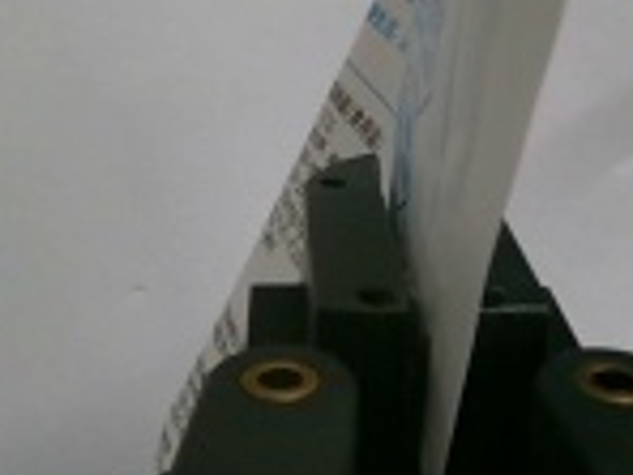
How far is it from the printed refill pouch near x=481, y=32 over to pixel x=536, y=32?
0.6 cm
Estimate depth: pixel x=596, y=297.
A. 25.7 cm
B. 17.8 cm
A
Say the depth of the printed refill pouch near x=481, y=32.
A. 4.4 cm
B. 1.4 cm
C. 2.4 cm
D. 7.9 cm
D
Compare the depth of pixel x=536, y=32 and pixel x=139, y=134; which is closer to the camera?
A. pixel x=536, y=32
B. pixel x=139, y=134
A
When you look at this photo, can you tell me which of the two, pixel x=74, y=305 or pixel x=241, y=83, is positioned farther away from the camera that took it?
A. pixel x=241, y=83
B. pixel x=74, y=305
A
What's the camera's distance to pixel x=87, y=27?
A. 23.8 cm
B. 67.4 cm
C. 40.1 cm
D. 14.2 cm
A
